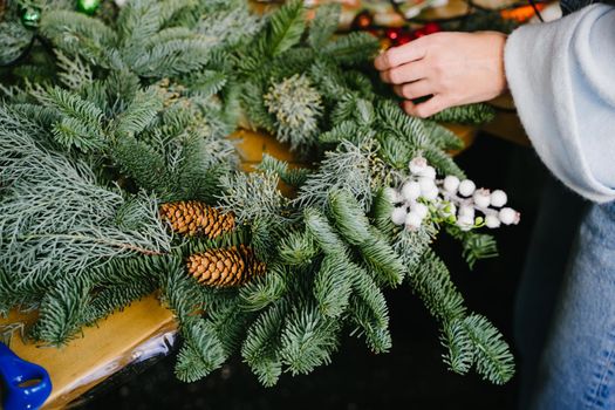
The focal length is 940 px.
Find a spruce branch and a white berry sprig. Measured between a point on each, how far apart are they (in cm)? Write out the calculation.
Spruce branch: at (466, 115), depth: about 92.6 cm
White berry sprig: at (446, 200), depth: about 84.3 cm
Gap across the image: about 9.0 cm
Depth gap = 92.6 - 84.3 = 8.3 cm
Distance = sqrt(gap across the image^2 + depth gap^2) = sqrt(9.0^2 + 8.3^2) = 12.2 cm
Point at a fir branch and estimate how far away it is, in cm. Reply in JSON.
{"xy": [266, 343], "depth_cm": 76.9}
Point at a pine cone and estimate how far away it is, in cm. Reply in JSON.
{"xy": [225, 266], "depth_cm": 76.7}
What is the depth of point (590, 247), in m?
0.846
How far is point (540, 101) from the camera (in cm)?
81.0
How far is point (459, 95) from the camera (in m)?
0.871
